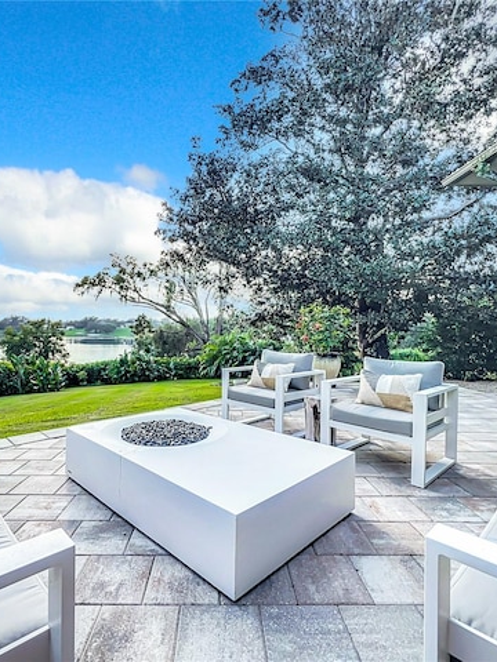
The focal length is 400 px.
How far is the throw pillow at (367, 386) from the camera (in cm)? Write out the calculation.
Opposite edges: (368, 370), (368, 405)
Real size ~ 30.3 cm
Size in pixels = 405 - 370 = 35 px
Depth = focal length * real size / size in pixels = 400 * 30.3 / 35 = 346.3 cm
